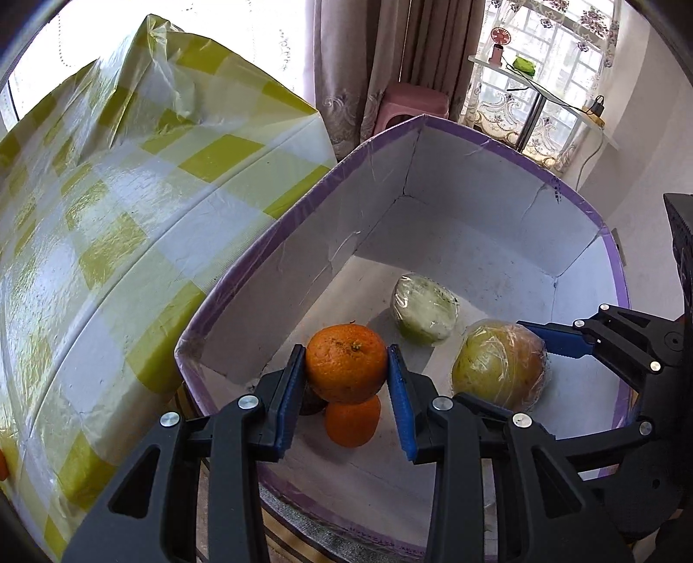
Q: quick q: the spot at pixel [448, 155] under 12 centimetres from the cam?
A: no
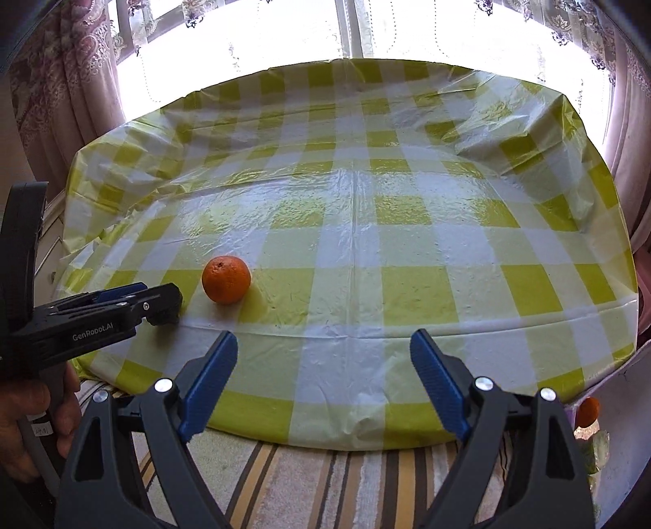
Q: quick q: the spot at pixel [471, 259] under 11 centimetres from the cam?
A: no
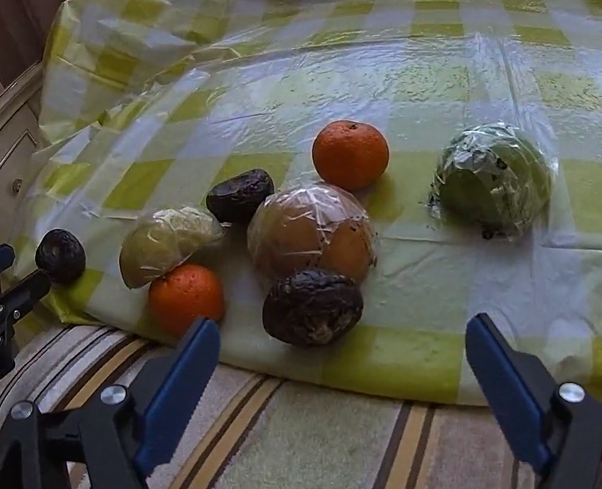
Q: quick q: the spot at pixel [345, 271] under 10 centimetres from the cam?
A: no
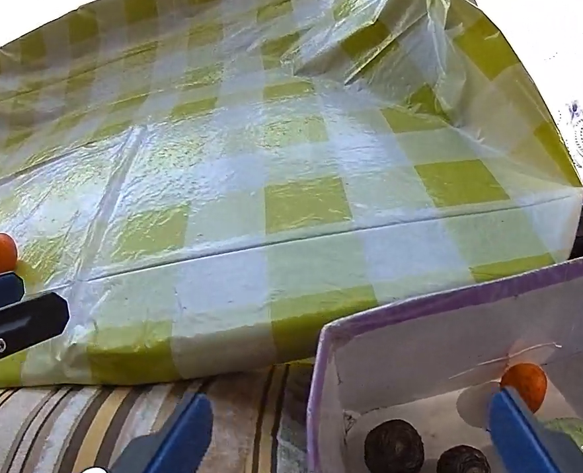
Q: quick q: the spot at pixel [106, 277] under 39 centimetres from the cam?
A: yes
